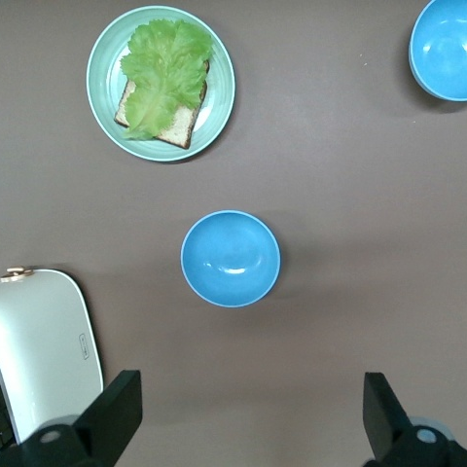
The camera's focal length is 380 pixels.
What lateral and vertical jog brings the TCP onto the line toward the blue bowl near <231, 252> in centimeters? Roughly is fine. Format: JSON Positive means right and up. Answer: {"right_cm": -6, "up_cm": 1}
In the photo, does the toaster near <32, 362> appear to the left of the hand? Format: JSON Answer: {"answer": true}
